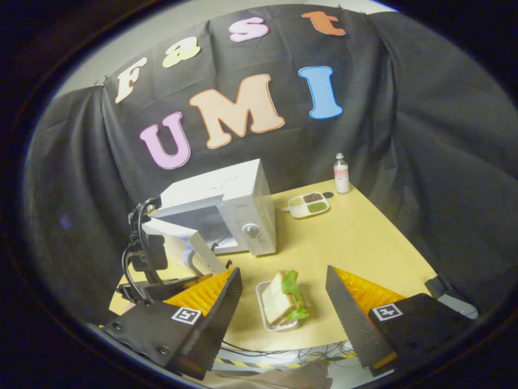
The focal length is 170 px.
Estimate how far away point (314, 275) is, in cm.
42.0
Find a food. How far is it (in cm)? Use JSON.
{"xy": [285, 309], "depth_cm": 26.4}
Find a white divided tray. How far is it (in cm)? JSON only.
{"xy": [297, 203], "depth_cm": 73.9}
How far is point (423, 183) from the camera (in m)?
0.67
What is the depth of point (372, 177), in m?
0.88
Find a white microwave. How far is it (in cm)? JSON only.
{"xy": [218, 203], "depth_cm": 44.2}
